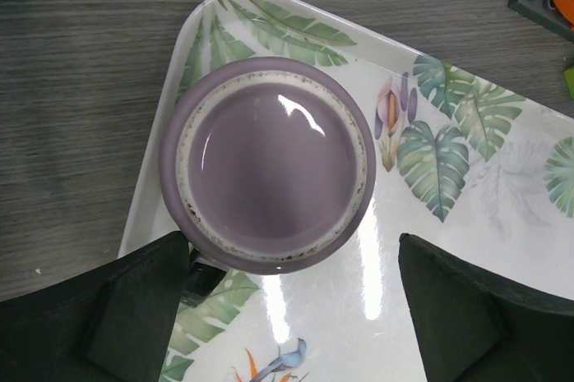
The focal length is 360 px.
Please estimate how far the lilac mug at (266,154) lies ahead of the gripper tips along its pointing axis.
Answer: Moving straight along its axis, the tool tip reaches the level of the lilac mug at (266,154) after 1.3 centimetres.
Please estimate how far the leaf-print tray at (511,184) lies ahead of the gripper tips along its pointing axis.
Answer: Moving straight along its axis, the tool tip reaches the level of the leaf-print tray at (511,184) after 9.2 centimetres.
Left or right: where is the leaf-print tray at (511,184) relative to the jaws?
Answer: In the photo, the leaf-print tray at (511,184) is found to the right of the gripper.
